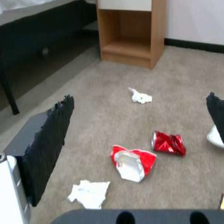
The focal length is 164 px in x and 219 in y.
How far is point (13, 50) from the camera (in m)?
0.726
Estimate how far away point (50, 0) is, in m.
0.783
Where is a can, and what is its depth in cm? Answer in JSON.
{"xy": [169, 143], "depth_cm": 58.1}
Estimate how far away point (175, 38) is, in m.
1.309
